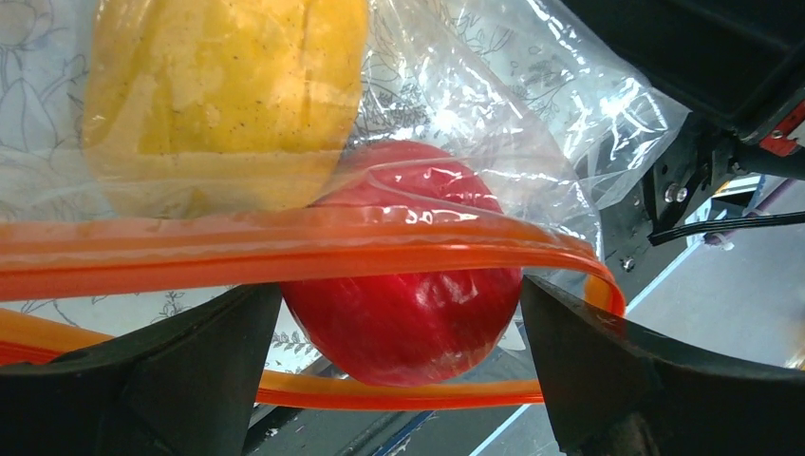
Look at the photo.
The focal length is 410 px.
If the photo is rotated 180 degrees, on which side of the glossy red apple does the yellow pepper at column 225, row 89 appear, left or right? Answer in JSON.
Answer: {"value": "right"}
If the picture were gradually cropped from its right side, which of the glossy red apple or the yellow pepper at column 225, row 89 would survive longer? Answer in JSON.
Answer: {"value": "the yellow pepper"}
